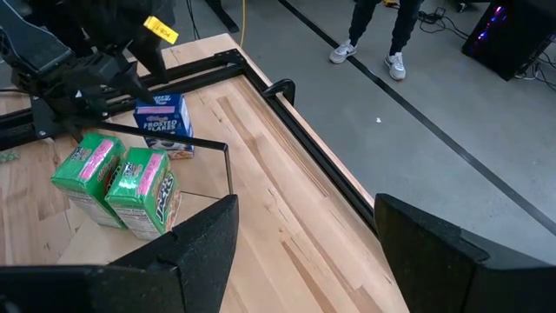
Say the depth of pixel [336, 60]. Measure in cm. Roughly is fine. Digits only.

213

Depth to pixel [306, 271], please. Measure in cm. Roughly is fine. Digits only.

43

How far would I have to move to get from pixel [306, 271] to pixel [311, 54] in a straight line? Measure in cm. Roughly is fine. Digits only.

203

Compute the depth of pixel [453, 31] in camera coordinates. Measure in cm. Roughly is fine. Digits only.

257

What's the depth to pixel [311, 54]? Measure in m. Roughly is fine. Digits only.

2.20

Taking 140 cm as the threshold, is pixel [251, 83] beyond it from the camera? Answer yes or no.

No

